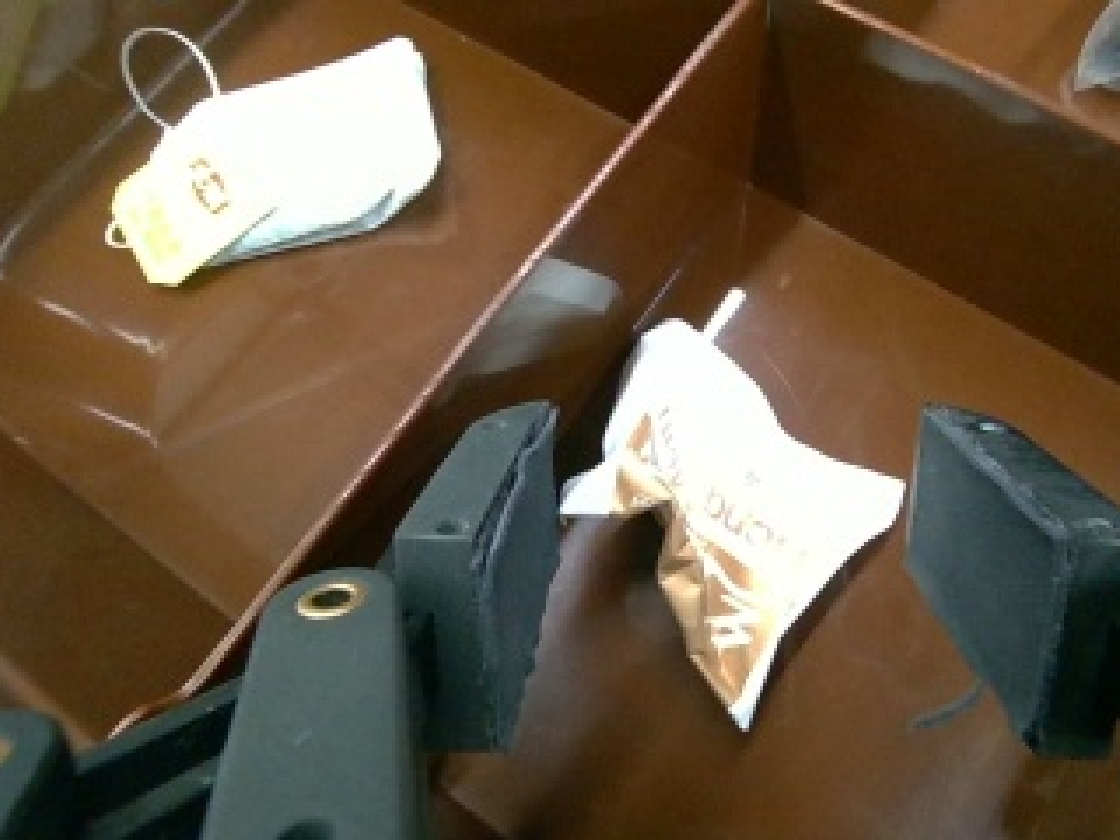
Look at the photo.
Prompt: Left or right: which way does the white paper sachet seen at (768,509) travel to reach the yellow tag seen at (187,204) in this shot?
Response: left

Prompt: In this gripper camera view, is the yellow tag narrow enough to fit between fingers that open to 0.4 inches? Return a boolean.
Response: false

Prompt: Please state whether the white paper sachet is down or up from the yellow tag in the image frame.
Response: down

